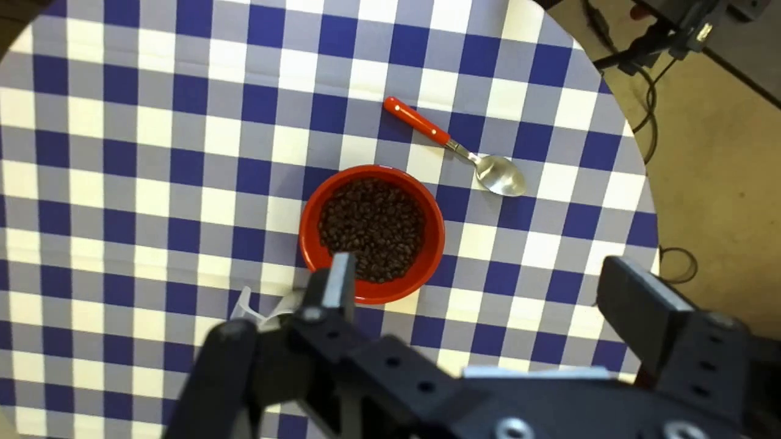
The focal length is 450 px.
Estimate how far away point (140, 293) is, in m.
0.58
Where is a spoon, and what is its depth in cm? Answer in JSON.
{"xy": [500, 175], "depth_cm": 52.8}
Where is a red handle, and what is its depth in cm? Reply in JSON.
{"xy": [394, 105], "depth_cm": 51.0}
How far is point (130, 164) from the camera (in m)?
0.54
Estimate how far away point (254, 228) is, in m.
0.56
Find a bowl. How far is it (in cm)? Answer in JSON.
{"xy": [373, 293], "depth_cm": 52.3}
